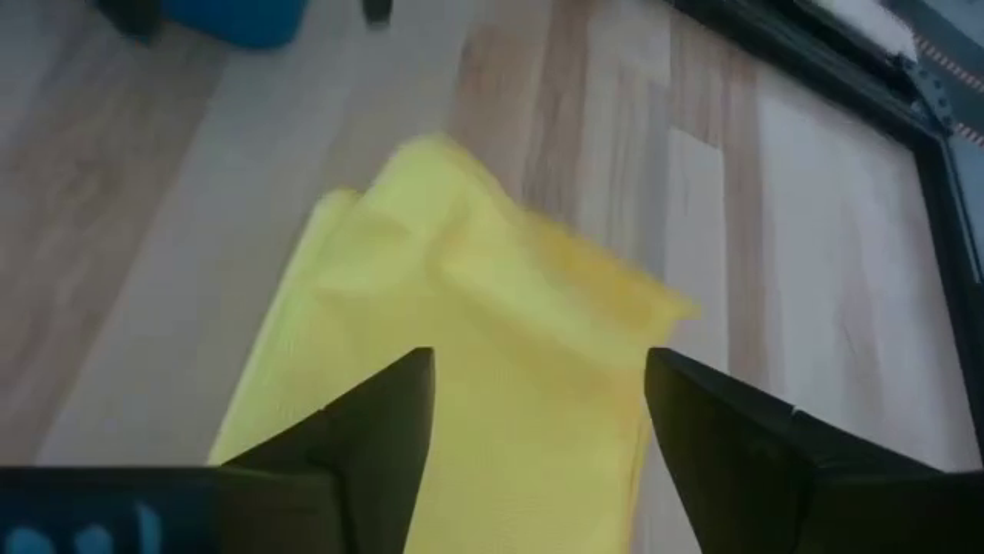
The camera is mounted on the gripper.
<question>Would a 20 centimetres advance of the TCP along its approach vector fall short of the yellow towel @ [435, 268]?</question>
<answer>No</answer>
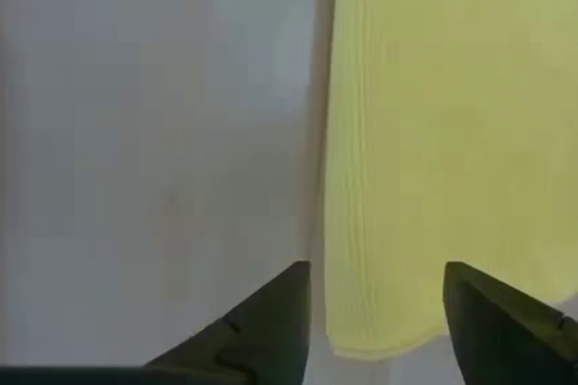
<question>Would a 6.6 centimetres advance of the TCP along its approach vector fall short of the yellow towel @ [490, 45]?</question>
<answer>Yes</answer>
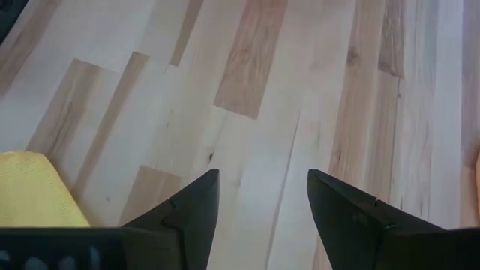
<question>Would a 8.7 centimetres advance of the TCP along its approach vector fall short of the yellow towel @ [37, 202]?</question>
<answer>No</answer>
